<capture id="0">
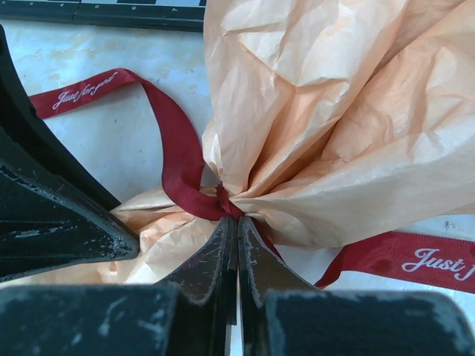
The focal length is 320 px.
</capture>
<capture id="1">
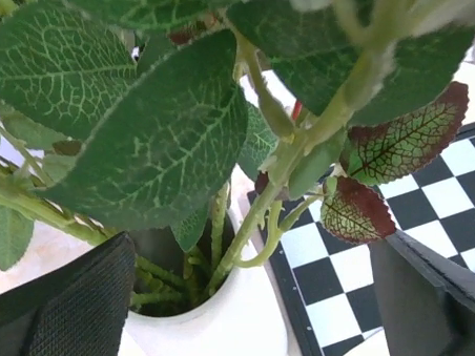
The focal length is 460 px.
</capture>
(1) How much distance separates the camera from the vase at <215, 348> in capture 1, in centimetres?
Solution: 22.8 centimeters
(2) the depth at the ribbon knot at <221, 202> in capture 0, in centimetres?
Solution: 14.8 centimeters
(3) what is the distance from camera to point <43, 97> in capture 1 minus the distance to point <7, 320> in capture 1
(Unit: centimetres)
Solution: 3.1 centimeters
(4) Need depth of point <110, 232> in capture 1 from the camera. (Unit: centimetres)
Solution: 19.7 centimeters
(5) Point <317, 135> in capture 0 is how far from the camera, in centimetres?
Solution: 13.3 centimeters
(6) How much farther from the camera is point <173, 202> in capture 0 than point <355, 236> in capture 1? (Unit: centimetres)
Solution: 2.5 centimeters
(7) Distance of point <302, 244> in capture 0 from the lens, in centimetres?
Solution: 16.2 centimeters
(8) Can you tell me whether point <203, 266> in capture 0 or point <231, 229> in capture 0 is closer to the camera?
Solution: point <203, 266> in capture 0
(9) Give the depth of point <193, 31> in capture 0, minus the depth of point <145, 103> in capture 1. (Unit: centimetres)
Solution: 14.5 centimeters
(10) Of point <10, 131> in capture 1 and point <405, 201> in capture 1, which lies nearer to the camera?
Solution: point <10, 131> in capture 1
